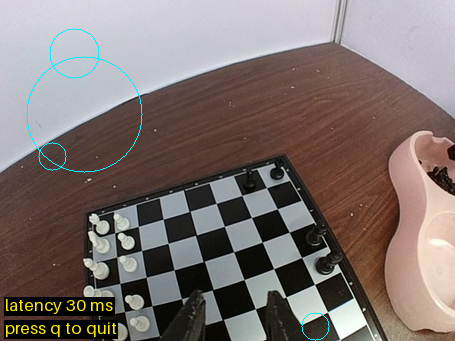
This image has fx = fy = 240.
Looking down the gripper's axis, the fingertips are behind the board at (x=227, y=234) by 14.1 cm.
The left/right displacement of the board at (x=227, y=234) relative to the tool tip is 0.9 cm to the left.
